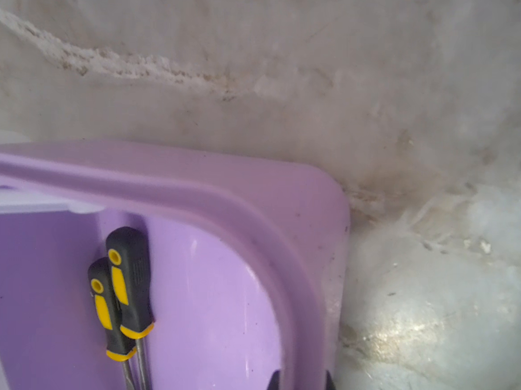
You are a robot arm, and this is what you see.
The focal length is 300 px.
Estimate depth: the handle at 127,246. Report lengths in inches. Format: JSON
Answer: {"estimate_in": 6}
